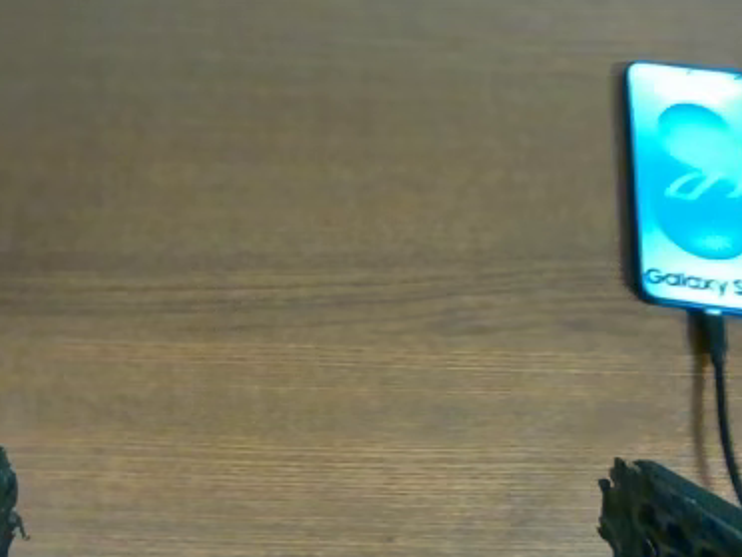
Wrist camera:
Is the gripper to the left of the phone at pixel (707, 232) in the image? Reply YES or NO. YES
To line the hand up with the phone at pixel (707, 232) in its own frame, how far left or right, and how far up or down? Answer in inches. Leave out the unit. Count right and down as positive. [8.2, 2.7]
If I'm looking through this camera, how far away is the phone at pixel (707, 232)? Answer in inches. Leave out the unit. 13.7
